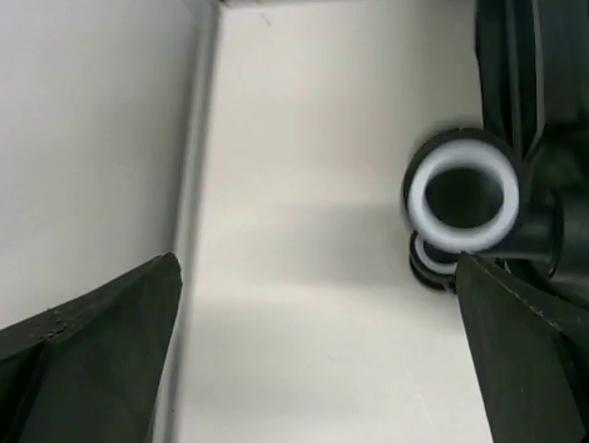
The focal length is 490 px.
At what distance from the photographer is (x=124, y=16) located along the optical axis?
0.49m

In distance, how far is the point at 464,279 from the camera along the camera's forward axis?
13.7 cm

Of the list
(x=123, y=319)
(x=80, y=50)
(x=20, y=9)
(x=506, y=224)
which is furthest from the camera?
(x=80, y=50)

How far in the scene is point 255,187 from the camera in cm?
46.4

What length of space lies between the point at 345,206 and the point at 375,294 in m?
0.08

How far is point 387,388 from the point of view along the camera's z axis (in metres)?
0.39

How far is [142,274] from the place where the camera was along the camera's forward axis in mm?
129

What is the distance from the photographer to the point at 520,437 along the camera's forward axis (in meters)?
0.10

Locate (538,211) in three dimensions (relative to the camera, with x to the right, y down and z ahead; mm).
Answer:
(104, -4, 201)

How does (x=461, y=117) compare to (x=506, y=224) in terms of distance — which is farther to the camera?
(x=461, y=117)

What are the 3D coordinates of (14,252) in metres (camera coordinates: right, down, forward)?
(-0.203, 0.022, 0.376)

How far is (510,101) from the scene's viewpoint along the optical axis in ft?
0.85

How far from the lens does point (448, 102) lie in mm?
434

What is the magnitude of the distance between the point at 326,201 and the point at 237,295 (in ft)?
0.38

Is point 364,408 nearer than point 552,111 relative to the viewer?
No

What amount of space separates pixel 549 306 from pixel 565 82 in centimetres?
15.1

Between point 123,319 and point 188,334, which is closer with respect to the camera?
point 123,319

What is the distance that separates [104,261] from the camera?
0.47 m

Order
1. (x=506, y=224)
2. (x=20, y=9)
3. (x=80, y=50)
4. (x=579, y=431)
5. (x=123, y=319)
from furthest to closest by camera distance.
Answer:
(x=80, y=50) > (x=20, y=9) > (x=506, y=224) > (x=123, y=319) > (x=579, y=431)

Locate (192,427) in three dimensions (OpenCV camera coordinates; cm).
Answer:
(-8.5, 17.3, 42.7)

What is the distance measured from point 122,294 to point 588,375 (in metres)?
0.09

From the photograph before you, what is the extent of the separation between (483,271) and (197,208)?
0.39 meters

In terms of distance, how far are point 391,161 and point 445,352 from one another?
0.17m
